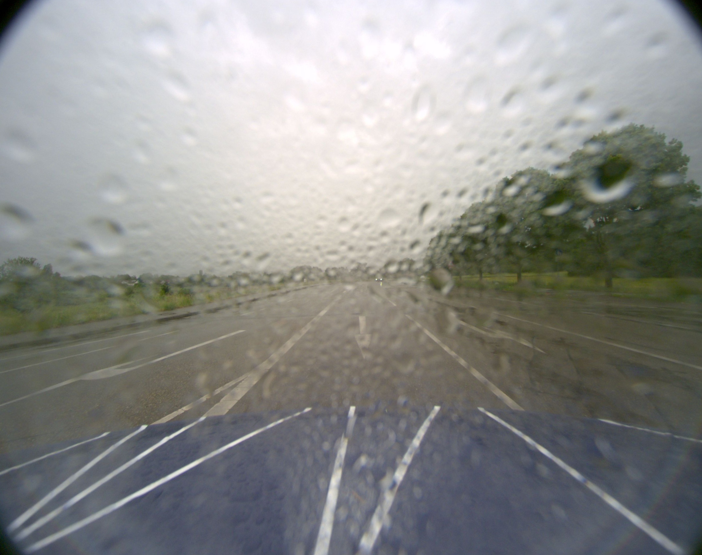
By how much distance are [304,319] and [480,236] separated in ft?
83.0

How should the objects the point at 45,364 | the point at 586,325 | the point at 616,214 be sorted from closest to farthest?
the point at 45,364 < the point at 586,325 < the point at 616,214

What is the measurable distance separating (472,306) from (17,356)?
1577 centimetres

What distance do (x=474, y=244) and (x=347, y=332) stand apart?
2754 centimetres

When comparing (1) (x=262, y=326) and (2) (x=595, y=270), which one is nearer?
(1) (x=262, y=326)

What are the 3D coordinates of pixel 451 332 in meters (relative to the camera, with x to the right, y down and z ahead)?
(2.78, 1.52, 6.88)

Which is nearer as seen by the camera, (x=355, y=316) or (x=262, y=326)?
(x=262, y=326)

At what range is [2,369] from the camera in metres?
5.69

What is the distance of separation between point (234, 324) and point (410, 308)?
7.64 meters

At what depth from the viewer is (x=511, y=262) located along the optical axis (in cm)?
2756

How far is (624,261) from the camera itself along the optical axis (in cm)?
4448

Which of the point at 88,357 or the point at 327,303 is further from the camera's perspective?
the point at 327,303

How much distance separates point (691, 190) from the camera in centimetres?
1403

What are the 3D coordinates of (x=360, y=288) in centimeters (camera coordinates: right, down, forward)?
(115, 138, 2989)

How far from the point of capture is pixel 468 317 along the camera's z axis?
8.98 meters

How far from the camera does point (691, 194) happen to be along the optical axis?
14373 millimetres

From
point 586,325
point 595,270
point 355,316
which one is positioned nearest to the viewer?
point 586,325

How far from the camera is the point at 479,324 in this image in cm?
780

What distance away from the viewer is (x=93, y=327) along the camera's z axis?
32.4ft

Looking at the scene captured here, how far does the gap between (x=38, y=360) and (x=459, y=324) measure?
446 inches

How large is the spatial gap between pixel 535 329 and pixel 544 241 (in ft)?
79.7

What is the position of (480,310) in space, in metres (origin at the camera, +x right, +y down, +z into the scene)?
(5.50, 1.40, 10.54)

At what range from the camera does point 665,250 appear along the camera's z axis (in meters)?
39.5
